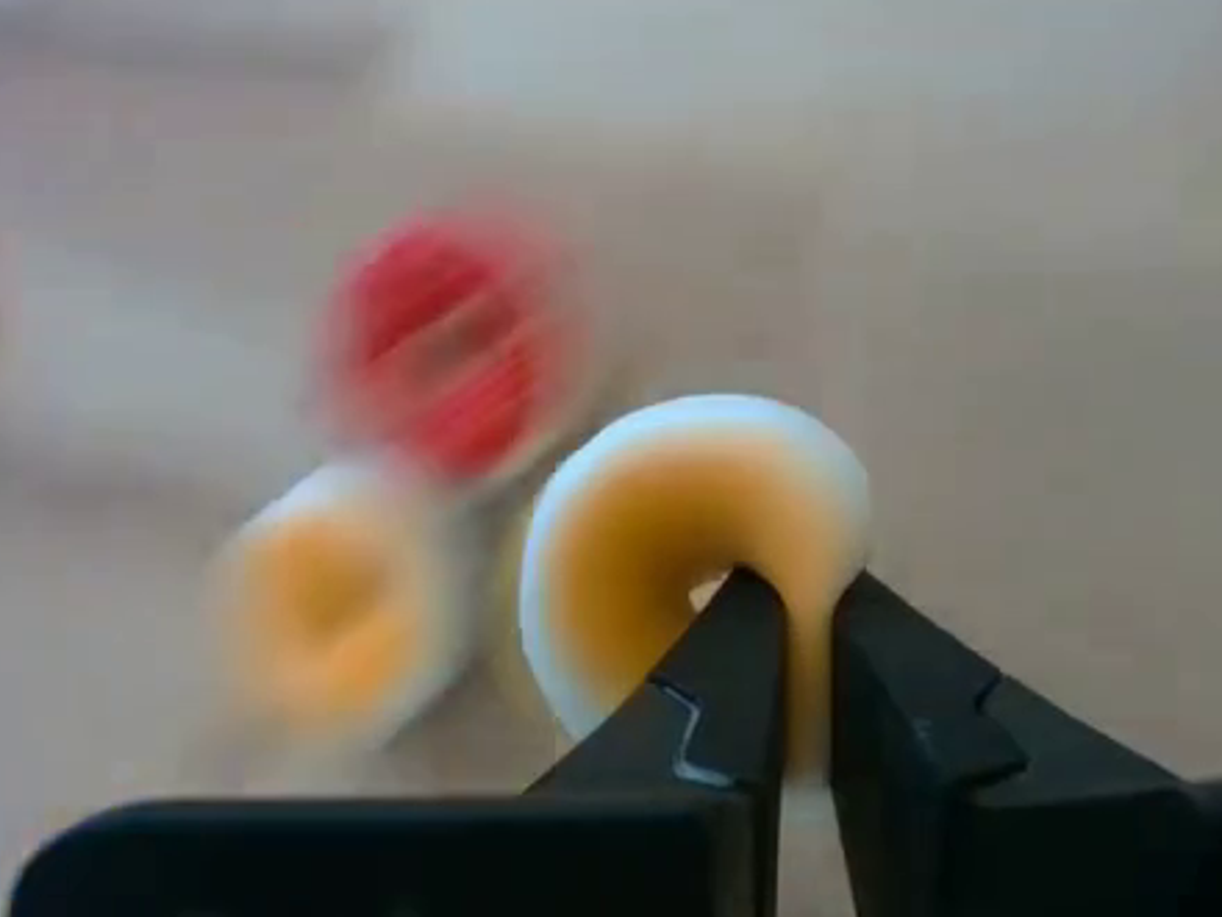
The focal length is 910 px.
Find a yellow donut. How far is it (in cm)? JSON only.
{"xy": [681, 529], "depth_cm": 10.1}
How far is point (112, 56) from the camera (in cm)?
20.7
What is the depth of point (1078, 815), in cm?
4.7
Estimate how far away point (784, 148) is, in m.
0.156
